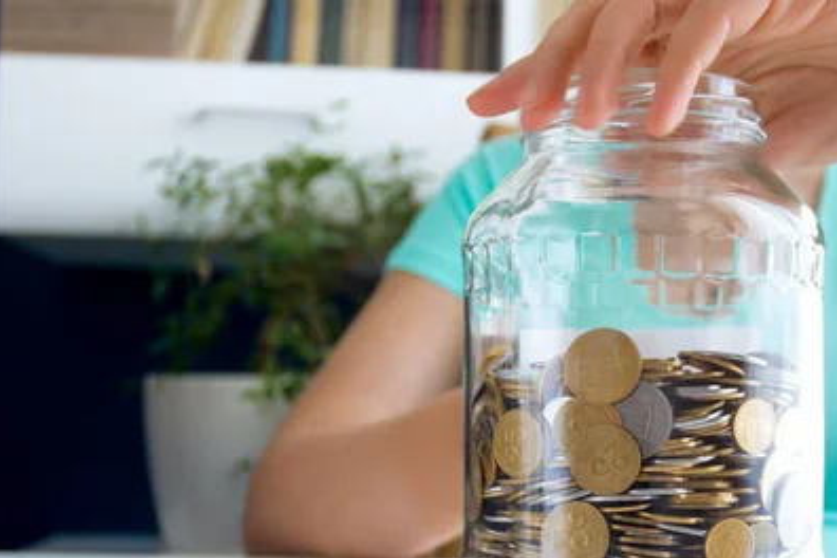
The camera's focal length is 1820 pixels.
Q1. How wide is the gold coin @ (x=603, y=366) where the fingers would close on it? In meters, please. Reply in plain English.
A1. Around 0.023 m across.

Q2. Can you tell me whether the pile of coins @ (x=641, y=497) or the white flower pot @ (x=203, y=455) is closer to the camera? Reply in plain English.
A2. That's the pile of coins.

